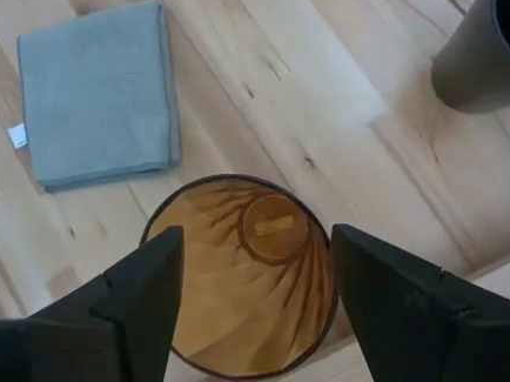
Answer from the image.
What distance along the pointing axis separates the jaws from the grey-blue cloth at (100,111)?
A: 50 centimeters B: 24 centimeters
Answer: B: 24 centimeters
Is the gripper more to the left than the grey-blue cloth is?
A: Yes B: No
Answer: B: No
